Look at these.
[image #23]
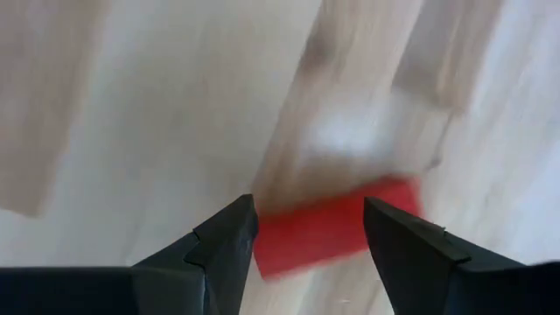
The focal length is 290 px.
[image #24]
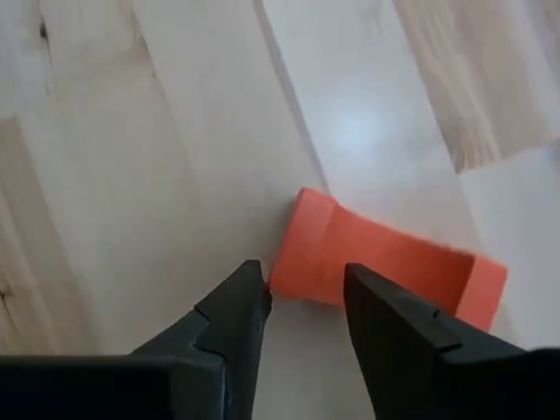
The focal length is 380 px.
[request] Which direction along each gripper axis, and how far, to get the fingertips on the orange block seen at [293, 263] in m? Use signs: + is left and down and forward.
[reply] +0.004, -0.003, +0.003
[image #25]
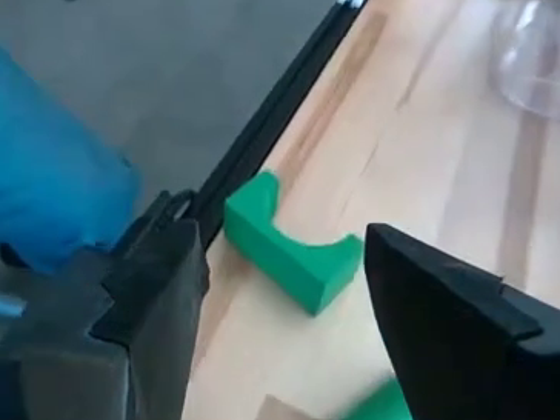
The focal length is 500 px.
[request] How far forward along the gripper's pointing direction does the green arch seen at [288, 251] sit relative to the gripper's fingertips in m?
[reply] 0.092
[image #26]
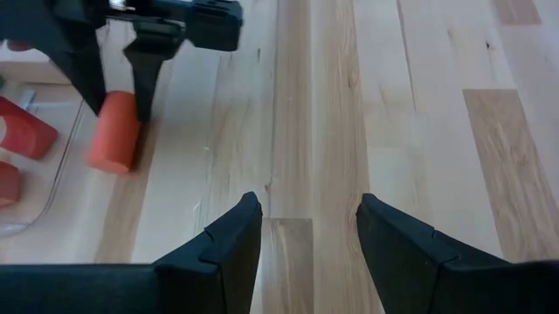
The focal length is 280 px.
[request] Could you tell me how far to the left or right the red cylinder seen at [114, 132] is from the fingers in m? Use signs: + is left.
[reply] +0.138
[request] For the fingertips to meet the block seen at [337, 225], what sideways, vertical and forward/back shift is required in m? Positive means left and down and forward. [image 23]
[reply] -0.014, +0.017, +0.014
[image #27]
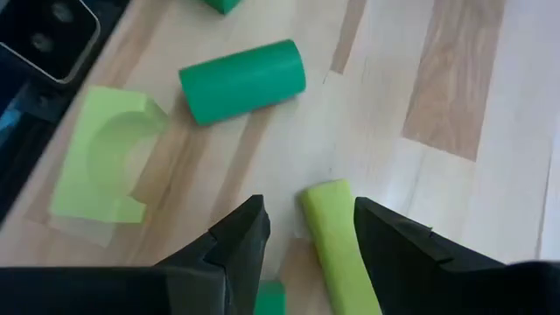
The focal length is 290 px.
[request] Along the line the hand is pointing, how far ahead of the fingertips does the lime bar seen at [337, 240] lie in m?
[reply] 0.018
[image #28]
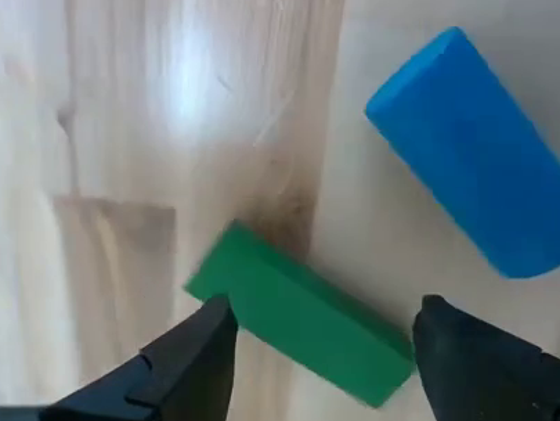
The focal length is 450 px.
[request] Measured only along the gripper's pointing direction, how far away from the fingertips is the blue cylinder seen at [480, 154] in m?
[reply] 0.012
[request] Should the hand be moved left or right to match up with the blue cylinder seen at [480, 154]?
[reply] right
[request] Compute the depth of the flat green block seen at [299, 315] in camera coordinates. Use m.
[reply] 0.139
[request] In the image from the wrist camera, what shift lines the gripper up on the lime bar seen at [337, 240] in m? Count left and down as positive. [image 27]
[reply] -0.015, +0.028
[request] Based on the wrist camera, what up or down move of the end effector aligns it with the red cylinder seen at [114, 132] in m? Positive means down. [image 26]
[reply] -0.002
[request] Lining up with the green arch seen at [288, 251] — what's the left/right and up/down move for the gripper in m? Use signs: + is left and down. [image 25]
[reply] -0.011, +0.057
